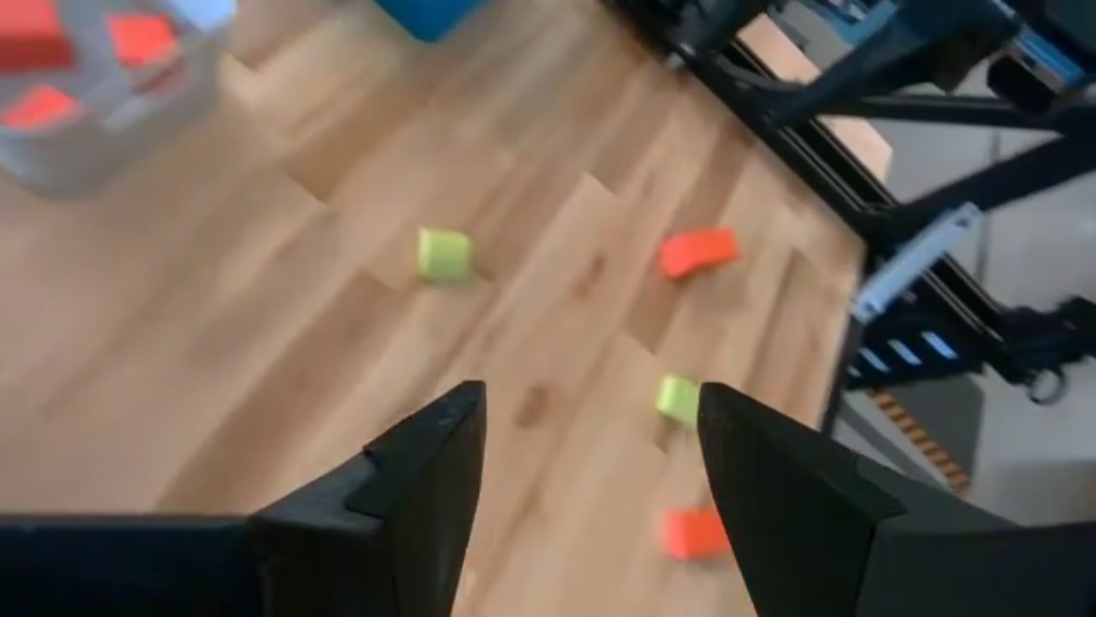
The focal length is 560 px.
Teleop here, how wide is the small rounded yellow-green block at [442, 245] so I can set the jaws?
approx. 36 millimeters
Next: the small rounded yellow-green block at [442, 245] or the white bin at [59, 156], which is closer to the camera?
the white bin
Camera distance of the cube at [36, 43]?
approx. 294 millimeters
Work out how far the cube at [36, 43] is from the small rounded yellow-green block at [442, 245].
approx. 238 millimeters
